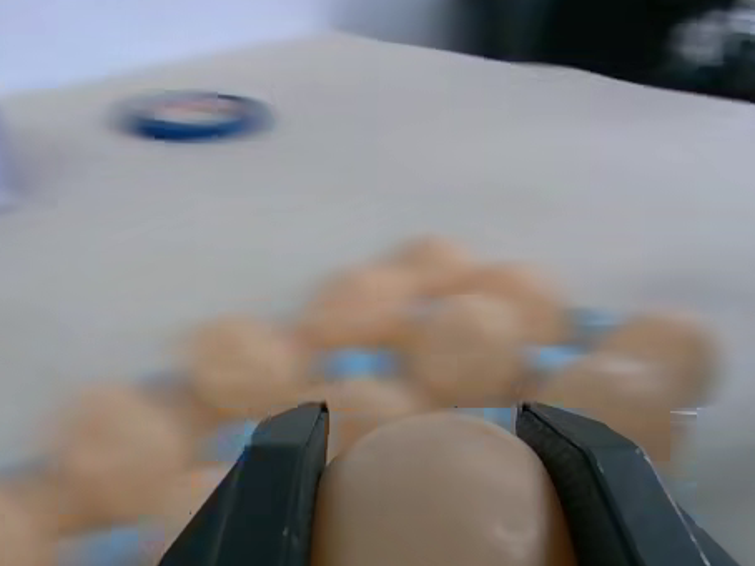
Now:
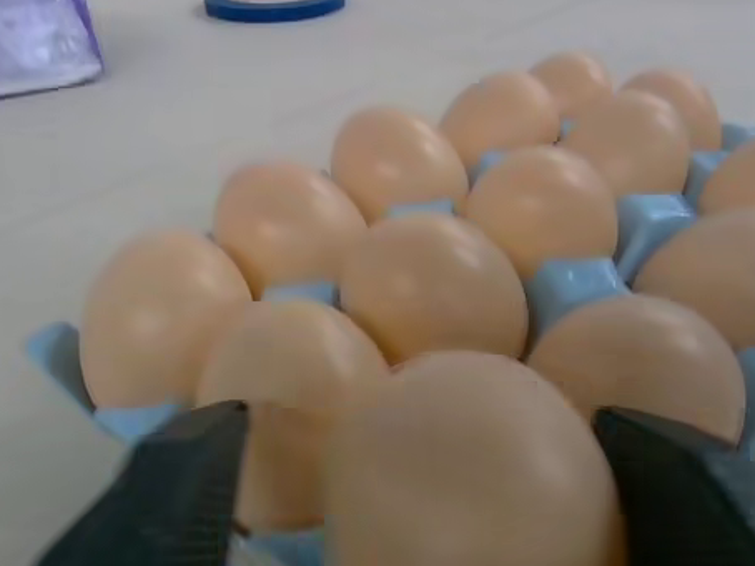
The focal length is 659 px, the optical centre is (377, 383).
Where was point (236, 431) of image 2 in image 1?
on the gripper
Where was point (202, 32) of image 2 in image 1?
[117, 148]
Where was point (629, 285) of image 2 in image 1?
hidden
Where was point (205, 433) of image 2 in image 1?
on the gripper
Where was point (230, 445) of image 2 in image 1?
on the gripper
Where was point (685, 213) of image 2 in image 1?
hidden
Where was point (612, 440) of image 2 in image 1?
on the gripper
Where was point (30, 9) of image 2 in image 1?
out of view
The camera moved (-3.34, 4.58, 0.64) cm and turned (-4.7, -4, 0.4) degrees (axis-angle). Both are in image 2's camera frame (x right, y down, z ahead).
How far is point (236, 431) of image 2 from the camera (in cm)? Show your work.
In image 1: it moves with the camera, so can't triangulate
Estimated depth ≈ 9.4 cm
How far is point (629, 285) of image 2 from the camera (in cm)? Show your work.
In image 1: hidden, so can't triangulate
Estimated depth ≈ 16.0 cm
